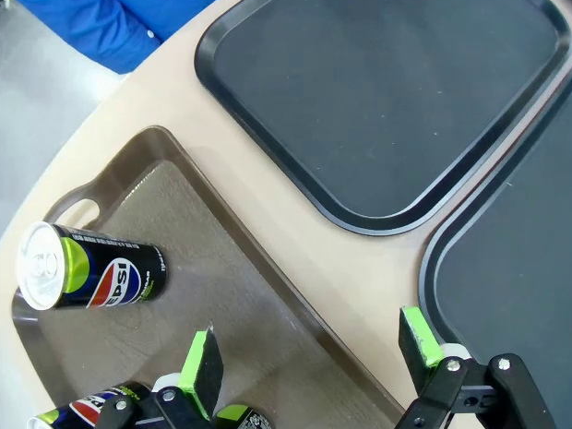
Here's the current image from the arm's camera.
A string stretched from the point at (389, 279) to the drinks located at (90, 275) would measure 20.2 cm.
The distance from the camera to the point at (553, 159) is 21.9 cm.
In the real scene, the point at (169, 366) and the point at (280, 112) are separated by 23.3 cm, point to point.
